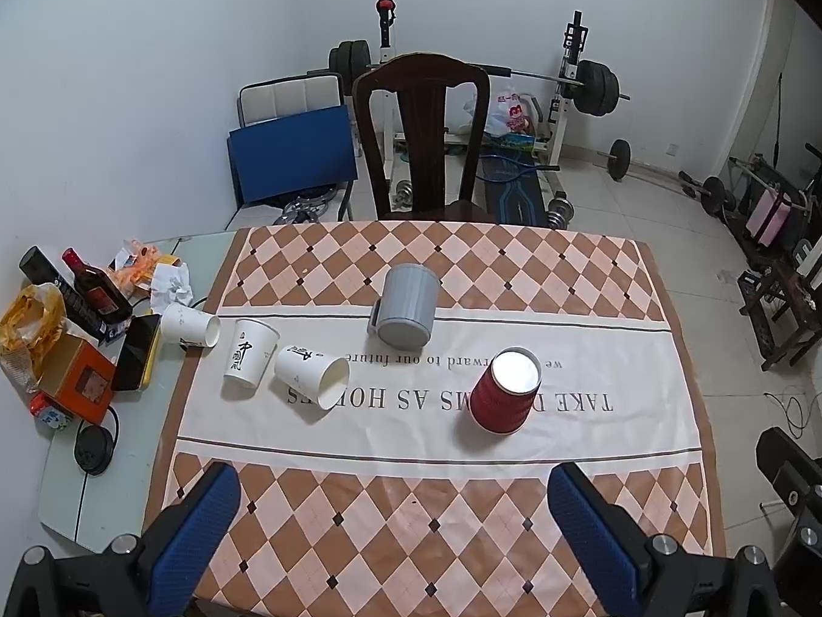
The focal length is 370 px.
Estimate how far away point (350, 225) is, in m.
0.687
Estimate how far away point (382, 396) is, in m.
0.505
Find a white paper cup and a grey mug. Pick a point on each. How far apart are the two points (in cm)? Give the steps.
White paper cup: pixel (316, 374), depth ≈ 45.2 cm
Grey mug: pixel (404, 314), depth ≈ 48.0 cm
Gap across the image ≈ 13.3 cm
Depth gap = 48.0 - 45.2 = 2.8 cm
Total distance = √(gap across the image² + depth gap²) = √(13.3² + 2.8²) = 13.6 cm
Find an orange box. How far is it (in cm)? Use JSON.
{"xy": [76, 377], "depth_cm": 43.5}
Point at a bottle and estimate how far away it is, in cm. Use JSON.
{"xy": [92, 284], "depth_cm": 51.6}
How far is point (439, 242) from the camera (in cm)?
65.1
